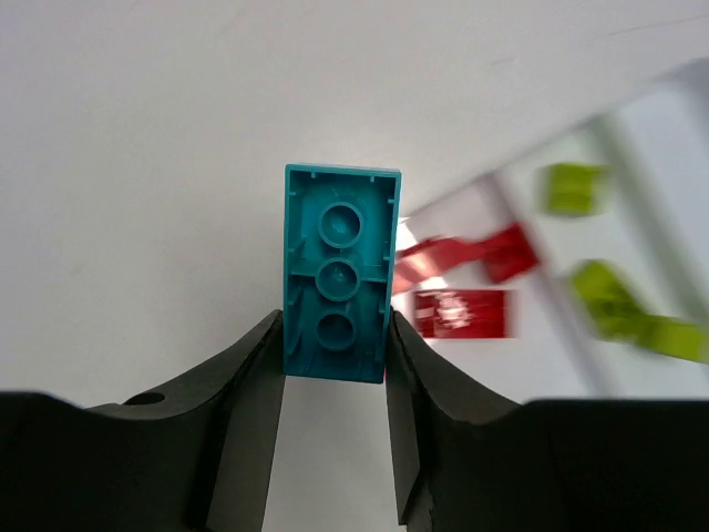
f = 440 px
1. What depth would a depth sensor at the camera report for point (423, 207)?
Approx. 288 millimeters.
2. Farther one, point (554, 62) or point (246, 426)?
Point (554, 62).
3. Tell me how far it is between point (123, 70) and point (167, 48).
Approx. 33 millimeters.
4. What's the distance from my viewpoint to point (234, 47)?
Approx. 288 millimeters.
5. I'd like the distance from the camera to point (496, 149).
Approx. 288 millimeters.
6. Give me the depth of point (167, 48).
Approx. 289 millimeters.
